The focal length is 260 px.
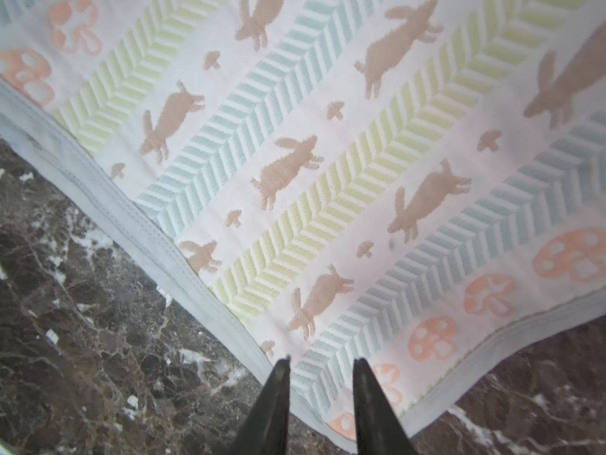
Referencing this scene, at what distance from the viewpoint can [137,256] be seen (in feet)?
0.52

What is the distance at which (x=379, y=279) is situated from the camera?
14.8 cm

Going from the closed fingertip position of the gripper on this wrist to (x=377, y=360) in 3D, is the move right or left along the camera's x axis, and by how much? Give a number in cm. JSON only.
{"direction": "right", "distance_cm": 4.0}

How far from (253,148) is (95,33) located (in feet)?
0.36

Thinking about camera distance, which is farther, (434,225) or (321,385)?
(321,385)

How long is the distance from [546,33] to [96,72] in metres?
0.23

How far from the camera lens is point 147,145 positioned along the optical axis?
0.16m

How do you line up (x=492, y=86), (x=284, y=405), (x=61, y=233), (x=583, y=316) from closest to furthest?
(x=284, y=405)
(x=492, y=86)
(x=583, y=316)
(x=61, y=233)

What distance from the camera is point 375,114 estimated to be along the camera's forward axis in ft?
0.43

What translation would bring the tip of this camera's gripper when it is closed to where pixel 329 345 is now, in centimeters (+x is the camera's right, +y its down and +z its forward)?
(1.1, 1.8, 6.3)

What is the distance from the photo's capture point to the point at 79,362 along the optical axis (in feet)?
0.57

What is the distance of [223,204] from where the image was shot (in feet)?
0.51

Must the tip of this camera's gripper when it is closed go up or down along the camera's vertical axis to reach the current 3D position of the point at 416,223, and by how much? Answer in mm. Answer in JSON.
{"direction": "up", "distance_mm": 52}

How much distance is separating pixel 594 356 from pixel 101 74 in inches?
13.05

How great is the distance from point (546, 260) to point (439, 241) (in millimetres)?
57

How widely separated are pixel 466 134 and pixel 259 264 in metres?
0.13

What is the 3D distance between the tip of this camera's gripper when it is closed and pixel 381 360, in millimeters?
75

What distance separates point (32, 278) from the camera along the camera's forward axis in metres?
0.17

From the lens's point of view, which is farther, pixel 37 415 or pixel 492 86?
pixel 37 415

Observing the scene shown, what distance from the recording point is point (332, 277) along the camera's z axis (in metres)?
0.15

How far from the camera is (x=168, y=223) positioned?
158 mm

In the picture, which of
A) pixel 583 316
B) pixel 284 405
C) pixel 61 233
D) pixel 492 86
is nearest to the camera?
pixel 284 405

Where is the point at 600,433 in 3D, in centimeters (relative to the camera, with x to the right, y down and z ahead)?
(18.5, 12.0, 14.4)

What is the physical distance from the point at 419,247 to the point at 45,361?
245mm

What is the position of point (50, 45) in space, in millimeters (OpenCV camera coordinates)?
(-144, -98, 157)

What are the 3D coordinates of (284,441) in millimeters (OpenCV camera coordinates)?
(-6, 62, 80)
